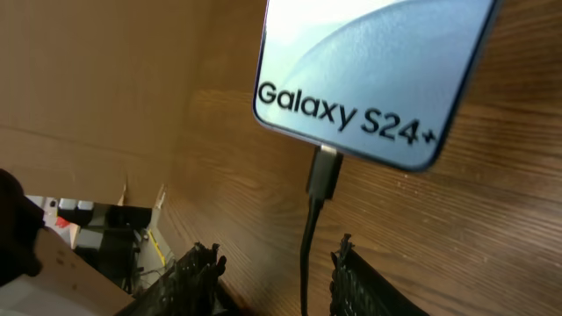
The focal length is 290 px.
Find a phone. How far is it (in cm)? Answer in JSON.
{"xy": [367, 61], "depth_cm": 9.8}
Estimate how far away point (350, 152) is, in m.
0.106
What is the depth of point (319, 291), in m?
0.356
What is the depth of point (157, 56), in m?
0.775
